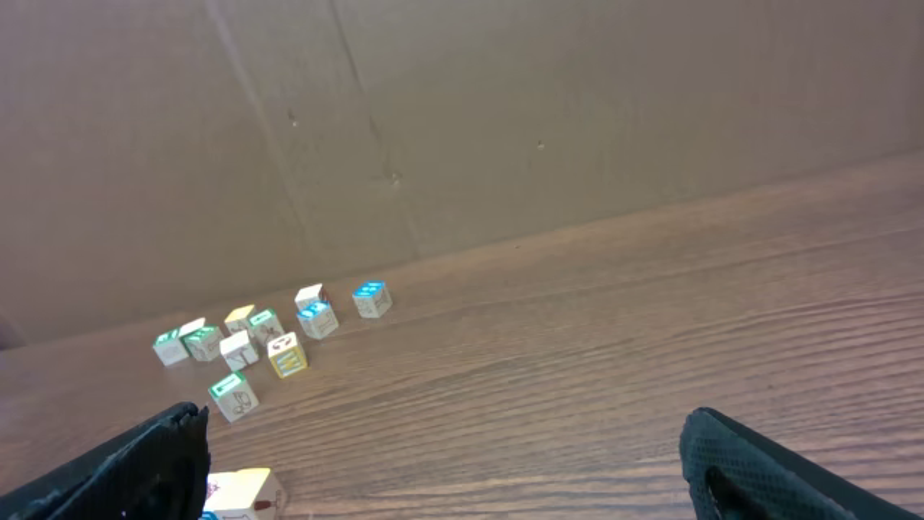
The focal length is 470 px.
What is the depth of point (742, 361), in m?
0.332
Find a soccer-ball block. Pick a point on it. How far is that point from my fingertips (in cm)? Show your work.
Where the fingertips would meet: at (456, 430), depth ≈ 9.5 cm
Soccer-ball block: at (233, 395), depth ≈ 43.3 cm
Ahead = object depth - fingertip depth = 43.3 - 9.5 = 33.8 cm
Right of the fingertips ≈ -20.9 cm
Down from the fingertips ≈ 9.3 cm
Total distance = √(ahead² + right² + down²) = √(33.8² + (-20.9)² + 9.3²) = 40.8 cm
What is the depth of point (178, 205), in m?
0.669
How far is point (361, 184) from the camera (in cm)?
62.1
